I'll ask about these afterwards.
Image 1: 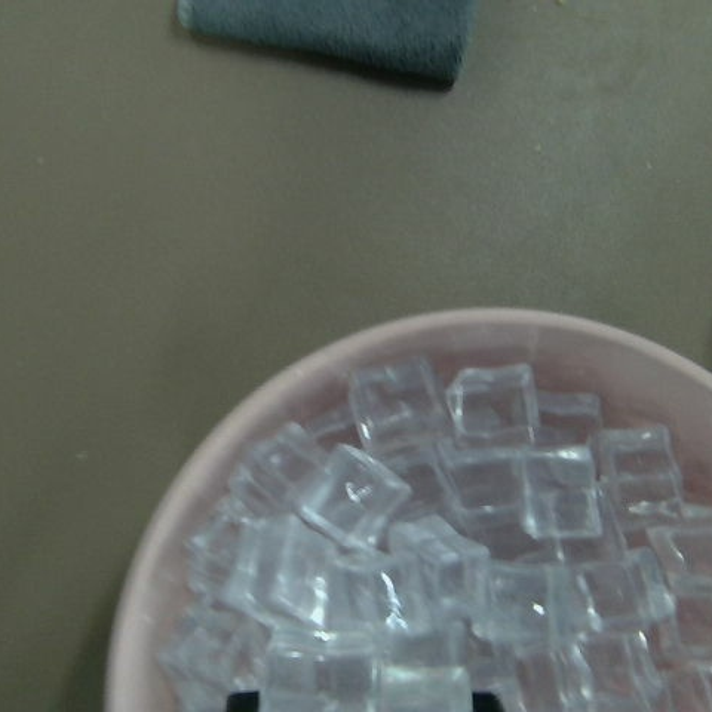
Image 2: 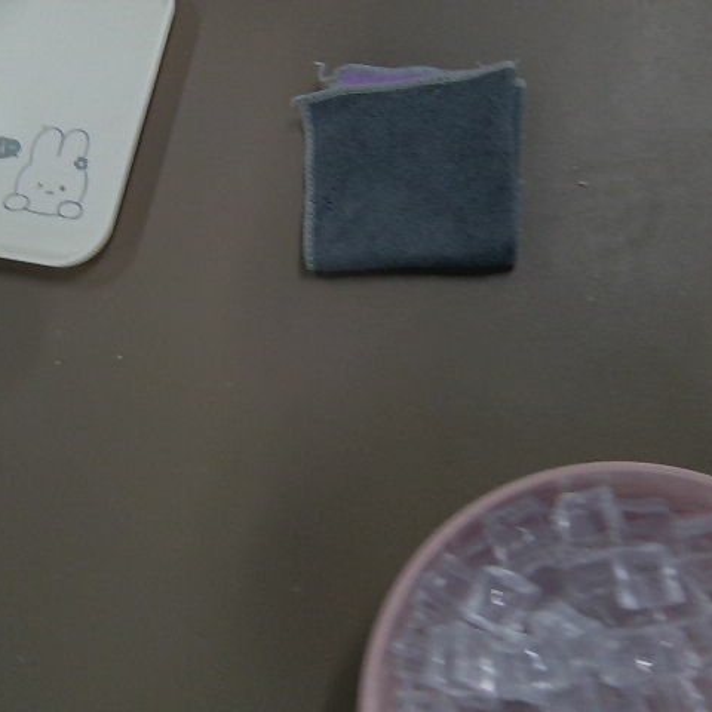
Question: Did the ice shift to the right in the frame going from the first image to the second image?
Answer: Yes.

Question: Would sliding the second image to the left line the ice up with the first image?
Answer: Yes.

